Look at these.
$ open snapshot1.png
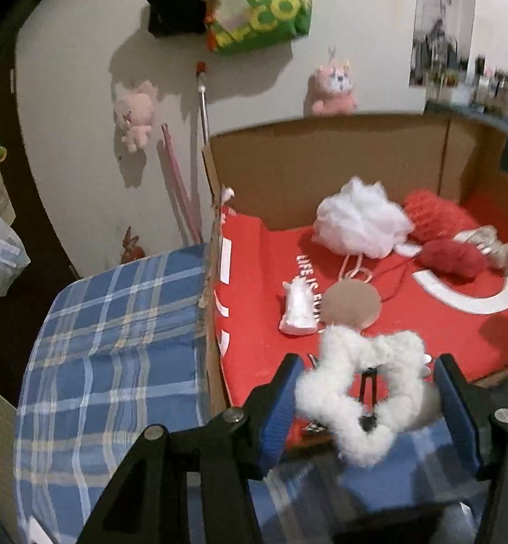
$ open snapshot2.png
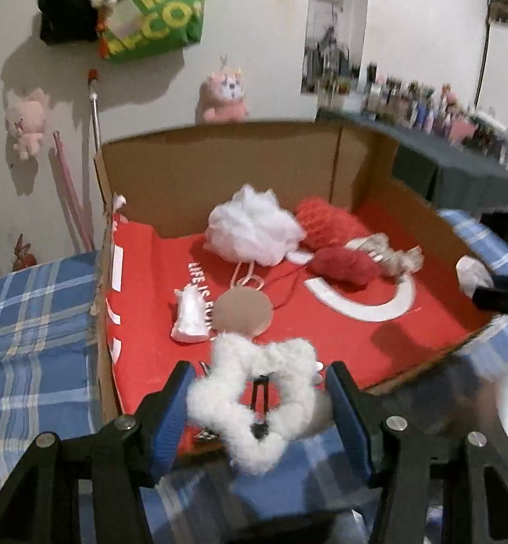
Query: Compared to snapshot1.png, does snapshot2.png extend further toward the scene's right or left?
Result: right
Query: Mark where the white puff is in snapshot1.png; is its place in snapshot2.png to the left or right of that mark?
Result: left
